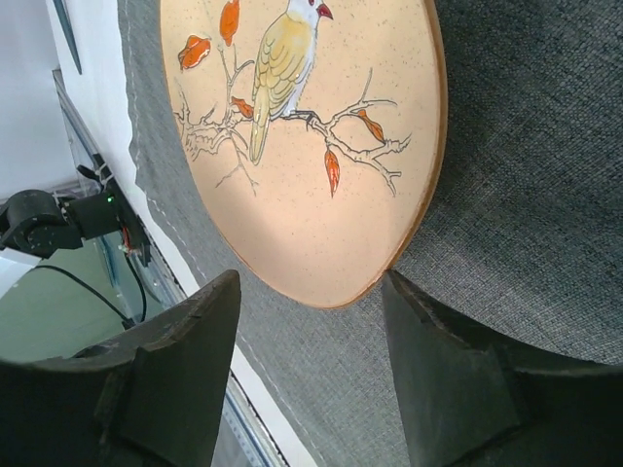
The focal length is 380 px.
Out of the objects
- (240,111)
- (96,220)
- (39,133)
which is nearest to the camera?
(240,111)

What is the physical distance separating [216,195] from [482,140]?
0.18 metres

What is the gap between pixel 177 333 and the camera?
8.5 cm

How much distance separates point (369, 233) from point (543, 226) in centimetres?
6.5

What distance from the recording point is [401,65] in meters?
0.12

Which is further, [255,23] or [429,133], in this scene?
[255,23]

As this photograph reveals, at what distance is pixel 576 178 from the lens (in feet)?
0.36

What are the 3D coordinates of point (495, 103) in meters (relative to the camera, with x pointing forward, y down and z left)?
(0.119, -0.041, -0.057)

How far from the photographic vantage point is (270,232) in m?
0.23

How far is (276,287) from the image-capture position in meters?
0.22

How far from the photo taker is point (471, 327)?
0.294 feet

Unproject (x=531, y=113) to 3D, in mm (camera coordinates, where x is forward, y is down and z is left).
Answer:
(113, -36, -65)

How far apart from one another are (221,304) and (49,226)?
0.51m

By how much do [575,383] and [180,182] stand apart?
361 millimetres

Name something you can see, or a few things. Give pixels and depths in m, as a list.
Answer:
- plate (303,146): 0.186 m

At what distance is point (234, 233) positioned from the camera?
24.7 centimetres

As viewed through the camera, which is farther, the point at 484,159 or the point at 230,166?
the point at 230,166

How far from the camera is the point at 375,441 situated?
0.25 m
